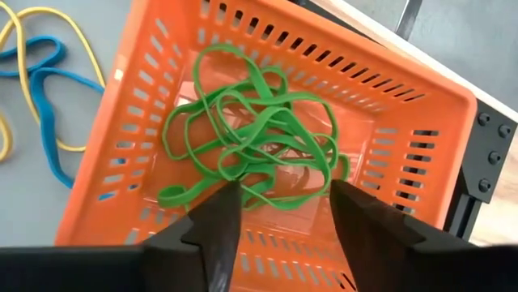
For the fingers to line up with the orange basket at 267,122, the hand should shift 0.009 m to the left.
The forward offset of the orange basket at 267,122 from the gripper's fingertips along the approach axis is 0.044 m.
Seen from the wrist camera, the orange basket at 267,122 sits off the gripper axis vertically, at 0.017 m up.
